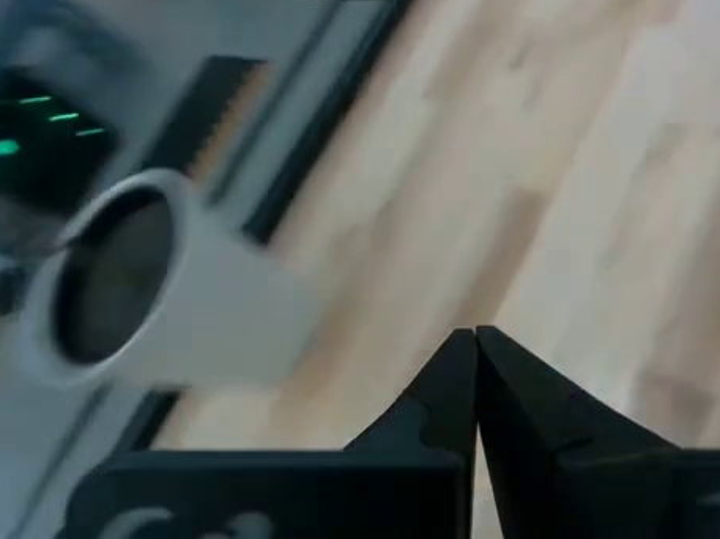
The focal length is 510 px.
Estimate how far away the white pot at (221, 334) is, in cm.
30.9
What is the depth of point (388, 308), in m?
0.369
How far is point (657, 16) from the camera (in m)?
0.361
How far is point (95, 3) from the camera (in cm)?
316.6
